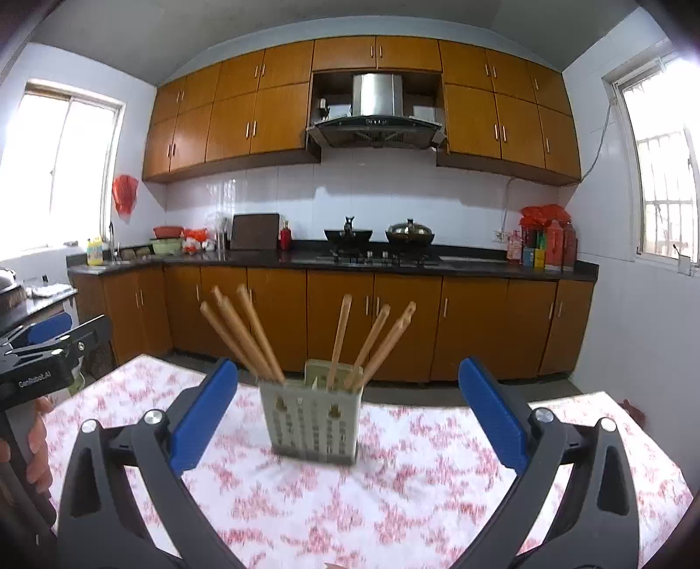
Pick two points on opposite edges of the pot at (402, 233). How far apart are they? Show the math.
Actual span ≈ 29.6 cm
Opposite edges: (386, 231), (433, 233)
Span in the image = √((433 − 386)² + (233 − 231)²) = 47 px
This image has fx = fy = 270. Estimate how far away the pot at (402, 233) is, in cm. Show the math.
Distance from the camera = focal length × actual span ÷ span in the image = 270 × 29.6 ÷ 47 = 170.0 cm
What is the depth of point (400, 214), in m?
1.930
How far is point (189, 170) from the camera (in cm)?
178.7
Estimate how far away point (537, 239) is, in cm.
166.8
